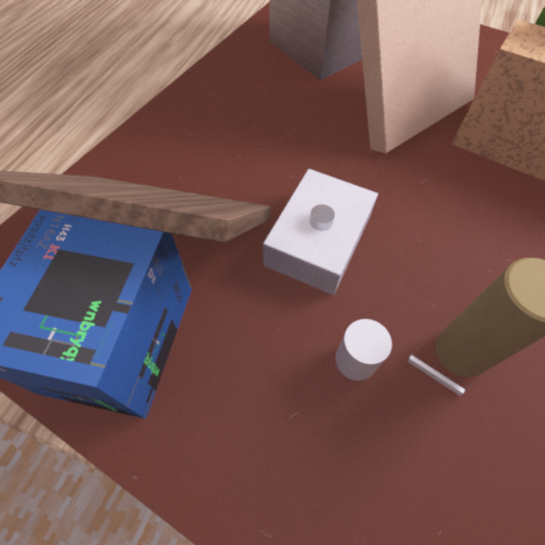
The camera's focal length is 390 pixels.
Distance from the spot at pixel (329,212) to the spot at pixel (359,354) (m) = 0.090
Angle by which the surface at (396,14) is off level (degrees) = 66
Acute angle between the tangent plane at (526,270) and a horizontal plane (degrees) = 0
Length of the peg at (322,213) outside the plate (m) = 0.008
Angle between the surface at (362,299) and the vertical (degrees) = 90
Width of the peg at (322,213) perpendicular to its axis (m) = 0.015
